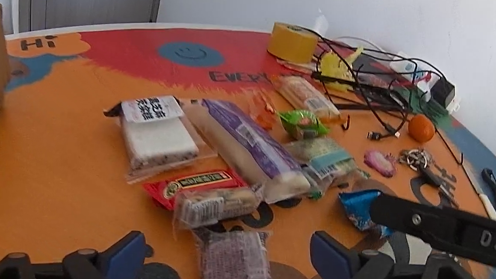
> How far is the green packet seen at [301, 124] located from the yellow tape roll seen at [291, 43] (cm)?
24.7 centimetres
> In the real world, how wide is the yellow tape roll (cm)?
7.8 centimetres
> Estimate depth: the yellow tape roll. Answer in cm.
49.0 centimetres
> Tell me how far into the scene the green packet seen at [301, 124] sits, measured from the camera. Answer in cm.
30.2 centimetres
